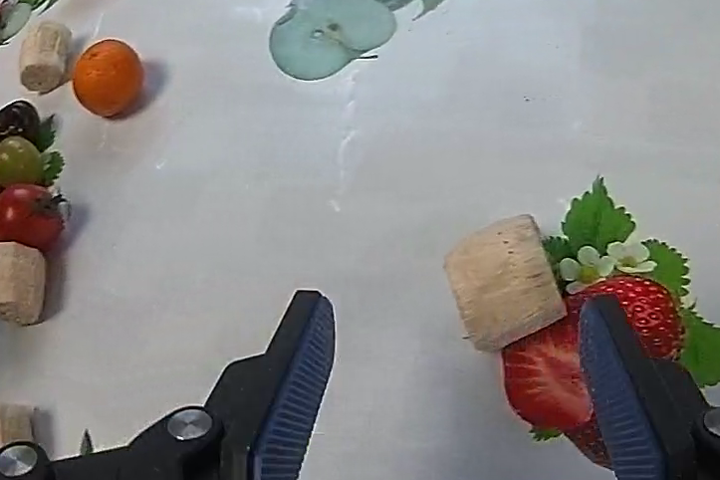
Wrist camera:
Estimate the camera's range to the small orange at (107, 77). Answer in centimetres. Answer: About 24.5 centimetres.
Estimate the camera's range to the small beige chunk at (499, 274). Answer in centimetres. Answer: About 16.0 centimetres.
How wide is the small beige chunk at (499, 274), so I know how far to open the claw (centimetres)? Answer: About 2.7 centimetres.
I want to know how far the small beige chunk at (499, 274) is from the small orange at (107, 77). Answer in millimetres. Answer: About 200 millimetres.
